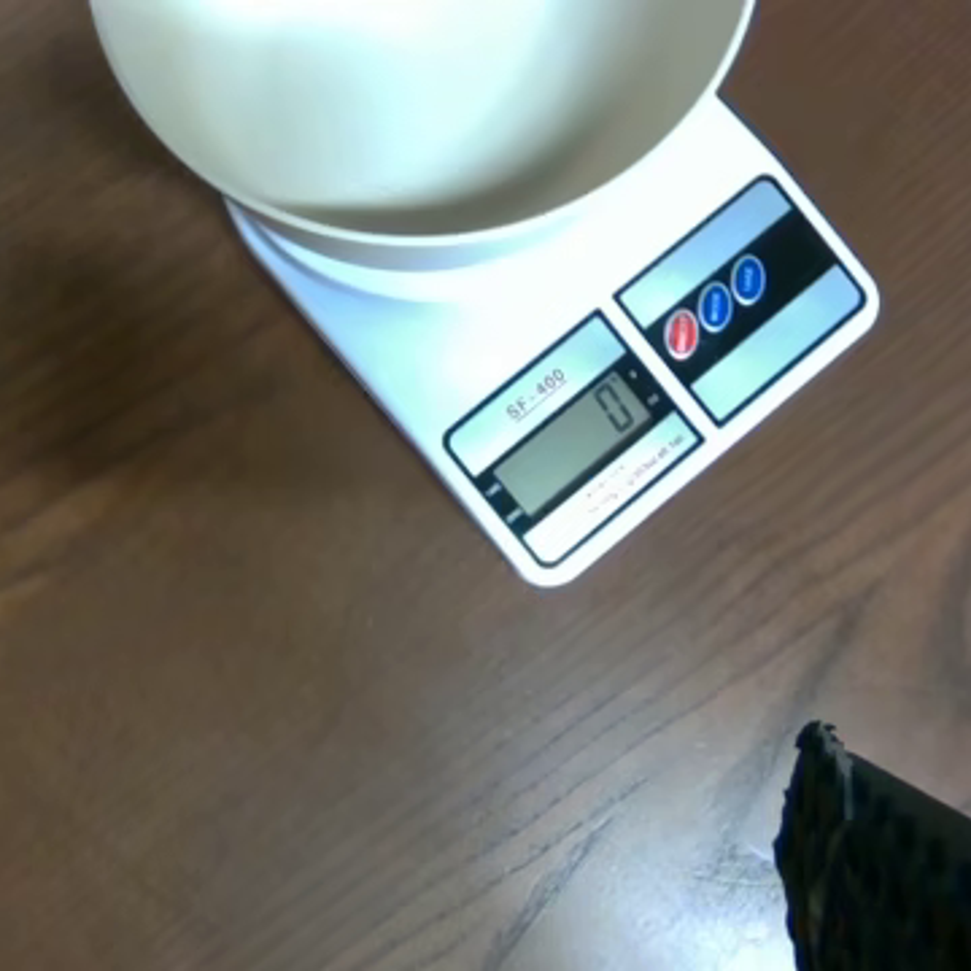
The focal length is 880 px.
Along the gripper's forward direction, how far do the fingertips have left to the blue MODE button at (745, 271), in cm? 22.0 cm
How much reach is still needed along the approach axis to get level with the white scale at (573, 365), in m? 0.203 m
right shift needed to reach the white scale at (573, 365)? Yes
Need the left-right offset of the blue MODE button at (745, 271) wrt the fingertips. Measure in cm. Right: 12.1 cm
